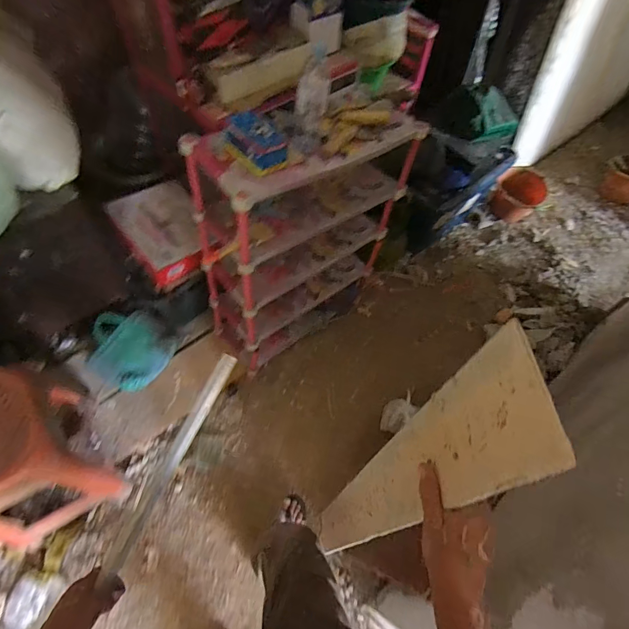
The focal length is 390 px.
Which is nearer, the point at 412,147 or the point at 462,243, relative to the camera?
the point at 412,147

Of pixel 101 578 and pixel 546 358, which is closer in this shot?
pixel 101 578

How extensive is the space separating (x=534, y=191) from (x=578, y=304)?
0.64 m

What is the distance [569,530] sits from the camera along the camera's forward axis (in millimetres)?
632

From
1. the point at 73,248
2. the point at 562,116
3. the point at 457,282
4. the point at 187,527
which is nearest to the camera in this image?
the point at 187,527

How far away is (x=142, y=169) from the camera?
153.7 centimetres

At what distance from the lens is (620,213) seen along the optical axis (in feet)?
7.09

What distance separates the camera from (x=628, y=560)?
1.527ft

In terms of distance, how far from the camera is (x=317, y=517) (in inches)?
53.02

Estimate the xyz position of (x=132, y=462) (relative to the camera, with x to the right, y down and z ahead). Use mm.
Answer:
(-646, 524, 1377)

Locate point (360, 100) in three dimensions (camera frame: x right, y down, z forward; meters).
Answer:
(0.148, -0.687, 1.245)

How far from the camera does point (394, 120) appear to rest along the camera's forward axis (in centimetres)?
105.6

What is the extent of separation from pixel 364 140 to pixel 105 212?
105.7cm

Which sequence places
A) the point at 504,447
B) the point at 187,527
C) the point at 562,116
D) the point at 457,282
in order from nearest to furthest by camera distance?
the point at 504,447 → the point at 187,527 → the point at 457,282 → the point at 562,116

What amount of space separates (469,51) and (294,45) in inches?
39.49

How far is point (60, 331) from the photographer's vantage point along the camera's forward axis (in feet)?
5.17

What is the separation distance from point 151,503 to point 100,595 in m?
0.12

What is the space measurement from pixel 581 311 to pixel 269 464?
1.62 metres

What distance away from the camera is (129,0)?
3.702 ft

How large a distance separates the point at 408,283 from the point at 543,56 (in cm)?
116.6

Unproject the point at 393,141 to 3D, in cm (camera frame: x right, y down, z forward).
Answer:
(21.7, -47.7, 106.5)

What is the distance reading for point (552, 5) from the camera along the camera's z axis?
5.315 ft
